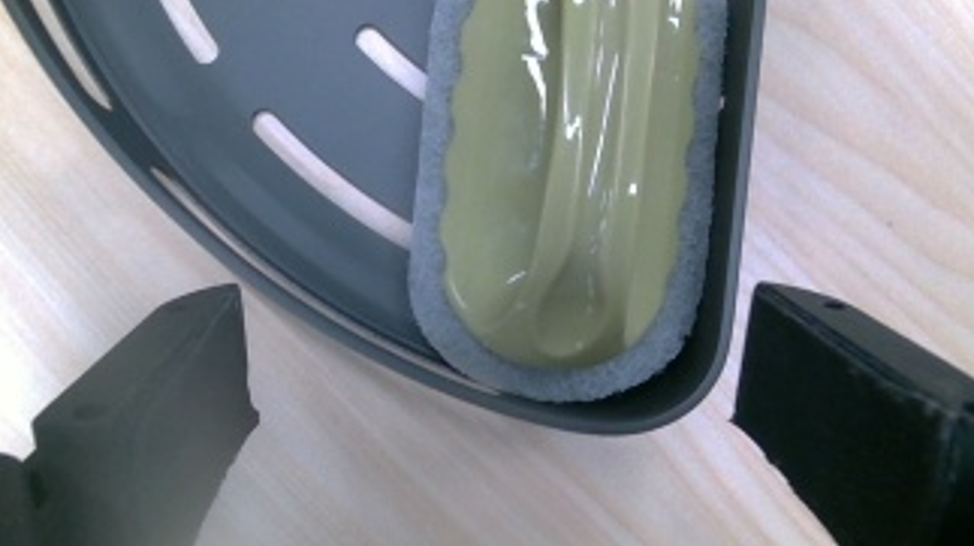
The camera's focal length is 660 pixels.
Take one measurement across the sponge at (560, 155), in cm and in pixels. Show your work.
Physical size ≈ 7.8 cm
Opposite edges: (419, 144), (711, 168)
Size in the image = √((711 − 419)² + (168 − 144)²) = 293 px
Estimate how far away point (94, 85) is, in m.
0.189
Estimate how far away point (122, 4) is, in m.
0.196
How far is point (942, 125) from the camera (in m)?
0.198
